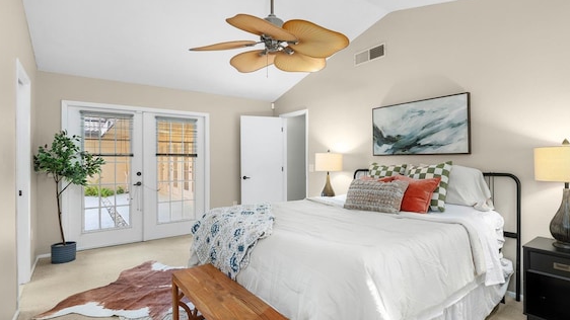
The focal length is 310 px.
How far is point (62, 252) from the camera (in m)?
3.834
